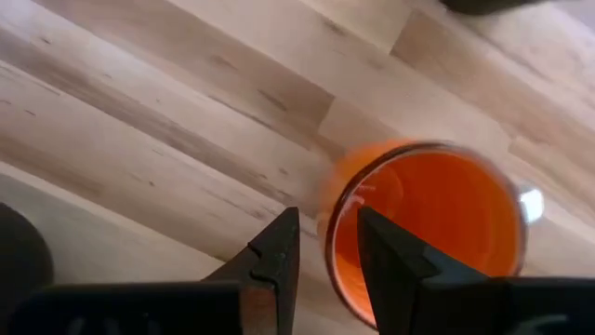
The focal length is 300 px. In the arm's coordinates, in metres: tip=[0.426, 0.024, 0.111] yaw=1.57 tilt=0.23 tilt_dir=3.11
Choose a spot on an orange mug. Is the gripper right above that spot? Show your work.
Orange mug: at (387, 180)
Going straight down, the gripper lands at: (329, 209)
Gap right in the picture ~ 0.052 m
Gap up in the picture ~ -0.005 m (measured parallel to the ground, though from here the point appears above the landing spot)
Picture right, in the arm's axes = (cos(yaw), sin(yaw)) = (cos(1.57), sin(1.57)) = (0.001, 1.000)
Picture up, in the arm's axes = (-sin(yaw), cos(yaw)) = (-1.000, 0.001)
Move = gap right * picture right + gap up * picture up = 0.052 * (0.001, 1.000) + (-0.005) * (-1.000, 0.001) = (0.005, 0.052) m
Target = tip + move = (0.426, 0.024) + (0.005, 0.052) = (0.431, 0.076) m
Length of the move = sqrt(0.005**2 + 0.052**2) = 0.052 m
Lined up (within 0.02 m)? 0.052 >= 0.02, so no
